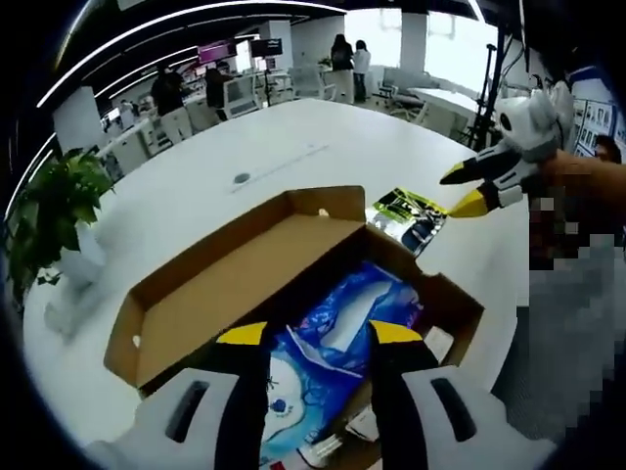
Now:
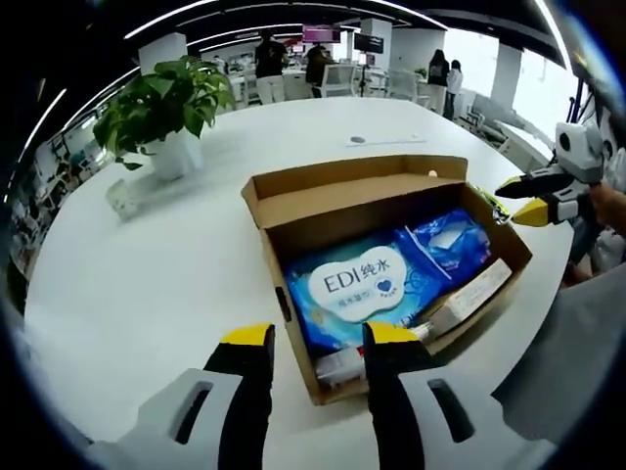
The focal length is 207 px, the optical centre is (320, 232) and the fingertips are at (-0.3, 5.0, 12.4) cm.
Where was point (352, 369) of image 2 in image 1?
out of view
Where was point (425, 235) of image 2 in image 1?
[313, 335]
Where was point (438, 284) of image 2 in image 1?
[345, 390]
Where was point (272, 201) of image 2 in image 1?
[156, 313]
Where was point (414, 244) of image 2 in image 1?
[300, 352]
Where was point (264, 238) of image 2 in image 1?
[142, 397]
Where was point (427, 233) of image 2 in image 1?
[316, 331]
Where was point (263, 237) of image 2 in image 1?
[141, 397]
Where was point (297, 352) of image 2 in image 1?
out of view
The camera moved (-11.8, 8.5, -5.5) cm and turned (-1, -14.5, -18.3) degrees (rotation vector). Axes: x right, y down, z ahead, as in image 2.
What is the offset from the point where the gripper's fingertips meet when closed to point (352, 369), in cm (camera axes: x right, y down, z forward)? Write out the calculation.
Same point in image 1: out of view, so can't triangulate
Estimated depth: about 14.4 cm
Right of the camera: about 2.7 cm
Down from the camera: about 11.4 cm
From the fingertips = (right, down, depth) - fingertips = (2.7, 11.4, 14.4) - (-0.3, 5.0, 12.4) = (3.0, 6.4, 2.0) cm
Would closing now pinch that exact spot? no
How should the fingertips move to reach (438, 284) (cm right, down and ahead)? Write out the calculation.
Same point in image 1: (345, 390)
Lens distortion: too large to triangulate
Estimated depth: about 19.6 cm
Right of the camera: about 13.1 cm
Down from the camera: about 5.7 cm
From the fingertips = (right, down, depth) - fingertips = (13.1, 5.7, 19.6) - (-0.3, 5.0, 12.4) = (13.4, 0.7, 7.2) cm
Would closing now pinch that exact spot? no
